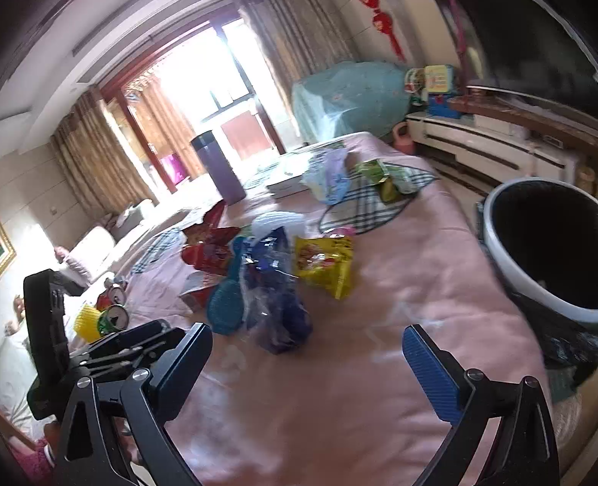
Next: the pink cloth at pixel [396, 271] or the white bin at pixel [503, 259], which is closer to the camera? Reply in plain English.
the white bin
Depth to the surface at [448, 139], please. Reply in plain English.
I'd say 1062 millimeters.
am i right that the surface at [293, 430] is further from camera than the surface at [253, 66]
(yes/no)
no
How far back from the lens is the surface at [370, 261]? Reply in plain English.
Close to 230 millimeters.
With the crumpled blue bag at pixel [276, 298] as zero, what's the depth of the yellow packet at pixel [328, 265]? Reply in plain English.
Estimated 37 millimeters.
the depth at the surface at [278, 312]? Reply in plain English.
I'd estimate 170 millimeters.
From the pink cloth at pixel [396, 271], how far is the crumpled blue bag at pixel [276, 298]? Reply in plain English.
115 millimeters or so.
what depth is the surface at [470, 343] at
Reply in plain English.
I'd say 119 millimeters.
